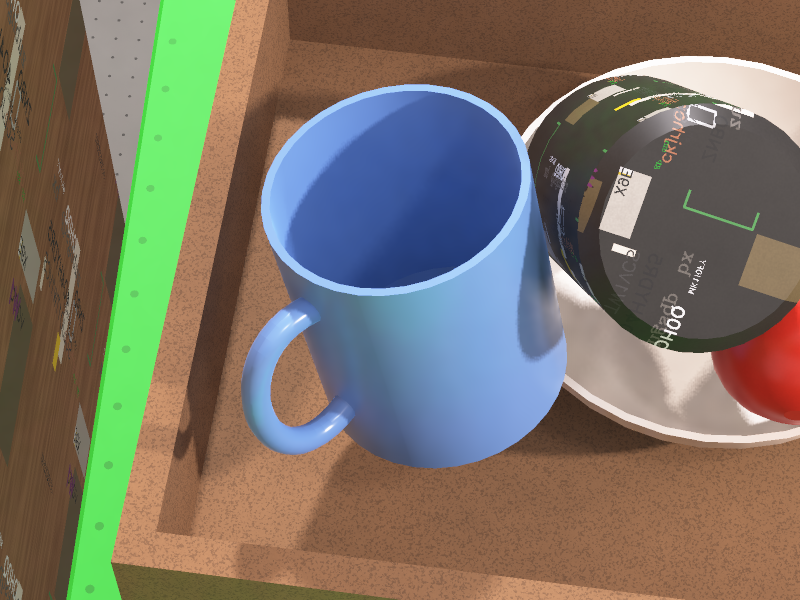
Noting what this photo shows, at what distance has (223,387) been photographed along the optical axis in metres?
0.83

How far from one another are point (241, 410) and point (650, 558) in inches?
6.78

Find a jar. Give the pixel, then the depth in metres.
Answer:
(671, 210), 0.665 metres

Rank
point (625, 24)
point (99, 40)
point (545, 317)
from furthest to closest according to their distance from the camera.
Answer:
point (99, 40) → point (625, 24) → point (545, 317)

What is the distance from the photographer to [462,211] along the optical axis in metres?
0.76

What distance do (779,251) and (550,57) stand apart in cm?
25.3

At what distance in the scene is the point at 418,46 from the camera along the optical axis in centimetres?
90.6

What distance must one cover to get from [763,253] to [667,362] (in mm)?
163

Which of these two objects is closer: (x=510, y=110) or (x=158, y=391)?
(x=158, y=391)

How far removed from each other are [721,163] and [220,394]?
0.25 meters

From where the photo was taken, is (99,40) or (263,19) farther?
(99,40)

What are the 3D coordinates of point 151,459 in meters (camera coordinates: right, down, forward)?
(-0.089, 0.057, 0.730)

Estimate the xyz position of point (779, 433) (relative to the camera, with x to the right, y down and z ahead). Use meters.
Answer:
(0.140, 0.049, 0.755)

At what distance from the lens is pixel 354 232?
2.486 ft

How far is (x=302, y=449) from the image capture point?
2.354ft

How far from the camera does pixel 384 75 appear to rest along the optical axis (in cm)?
90.5

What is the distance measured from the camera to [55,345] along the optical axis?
1391 mm

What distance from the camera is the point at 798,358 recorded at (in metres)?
0.72
